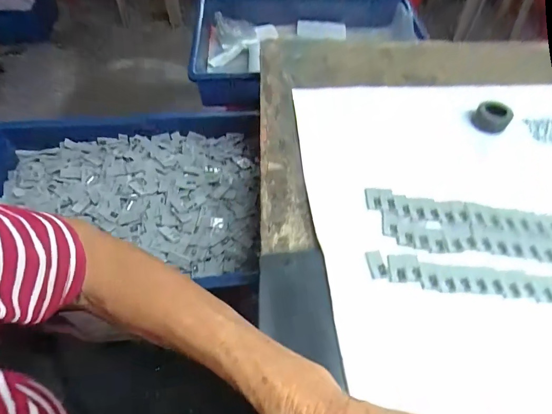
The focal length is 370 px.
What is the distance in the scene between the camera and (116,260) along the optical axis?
0.853 ft

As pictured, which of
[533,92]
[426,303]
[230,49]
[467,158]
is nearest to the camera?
[426,303]

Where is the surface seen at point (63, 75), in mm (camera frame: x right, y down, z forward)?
(-322, -200, 561)

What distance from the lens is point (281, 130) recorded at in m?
0.415

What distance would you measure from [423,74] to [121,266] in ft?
1.570

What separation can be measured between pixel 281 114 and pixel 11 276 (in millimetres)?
308

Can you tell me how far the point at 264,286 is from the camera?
12.19 inches

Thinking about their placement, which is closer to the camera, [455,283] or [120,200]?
[455,283]

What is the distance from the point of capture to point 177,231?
466 mm

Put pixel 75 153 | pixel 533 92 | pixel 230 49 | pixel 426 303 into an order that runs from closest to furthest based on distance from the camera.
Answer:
pixel 426 303, pixel 533 92, pixel 75 153, pixel 230 49

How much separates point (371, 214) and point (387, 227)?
0.82 inches

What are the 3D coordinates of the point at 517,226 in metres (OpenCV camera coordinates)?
(0.223, 0.018, 0.342)

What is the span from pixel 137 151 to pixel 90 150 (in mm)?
71

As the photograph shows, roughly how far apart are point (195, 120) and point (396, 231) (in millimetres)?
372

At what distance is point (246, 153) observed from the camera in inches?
22.20

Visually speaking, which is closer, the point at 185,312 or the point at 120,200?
the point at 185,312

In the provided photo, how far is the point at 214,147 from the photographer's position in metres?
0.580

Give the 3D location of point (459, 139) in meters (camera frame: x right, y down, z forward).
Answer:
(0.208, -0.076, 0.421)

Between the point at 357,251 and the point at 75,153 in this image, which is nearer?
the point at 357,251

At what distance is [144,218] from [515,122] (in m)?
0.467

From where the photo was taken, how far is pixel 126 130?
22.89 inches

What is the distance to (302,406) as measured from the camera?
0.630ft

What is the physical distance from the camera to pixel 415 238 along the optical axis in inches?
13.07
